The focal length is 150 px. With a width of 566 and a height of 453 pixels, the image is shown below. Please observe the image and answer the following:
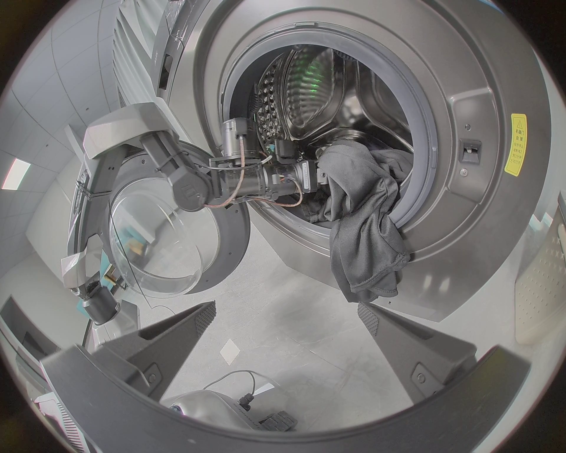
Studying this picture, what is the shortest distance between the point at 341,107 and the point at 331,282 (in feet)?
1.75

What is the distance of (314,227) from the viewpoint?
0.32 metres

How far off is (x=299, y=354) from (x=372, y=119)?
708 mm

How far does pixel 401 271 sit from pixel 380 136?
33.1cm

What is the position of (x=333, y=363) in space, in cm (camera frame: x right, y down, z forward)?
(14.7, 40.1, 34.4)

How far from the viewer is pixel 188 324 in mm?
64

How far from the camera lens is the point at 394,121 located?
27.6cm

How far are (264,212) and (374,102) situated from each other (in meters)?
0.40

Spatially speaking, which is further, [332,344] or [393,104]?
[332,344]

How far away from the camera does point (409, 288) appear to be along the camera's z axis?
0.807 feet

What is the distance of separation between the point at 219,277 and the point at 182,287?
14.2 cm

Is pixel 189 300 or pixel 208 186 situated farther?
pixel 189 300

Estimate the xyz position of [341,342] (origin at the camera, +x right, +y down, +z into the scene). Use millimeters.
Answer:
(177, 353, 379)

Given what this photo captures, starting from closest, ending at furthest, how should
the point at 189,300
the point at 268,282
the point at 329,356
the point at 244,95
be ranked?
the point at 244,95
the point at 329,356
the point at 268,282
the point at 189,300

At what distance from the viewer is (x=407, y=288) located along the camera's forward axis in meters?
0.25

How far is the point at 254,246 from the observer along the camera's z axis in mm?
927

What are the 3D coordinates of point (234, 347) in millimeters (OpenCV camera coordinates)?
(-197, 490, 508)

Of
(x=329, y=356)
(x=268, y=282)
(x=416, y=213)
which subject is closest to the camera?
(x=416, y=213)

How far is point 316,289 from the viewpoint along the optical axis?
551mm

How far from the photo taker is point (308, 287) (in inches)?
22.66

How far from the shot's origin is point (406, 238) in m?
0.18

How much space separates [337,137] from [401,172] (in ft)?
0.80

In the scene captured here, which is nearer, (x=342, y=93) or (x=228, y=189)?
(x=228, y=189)
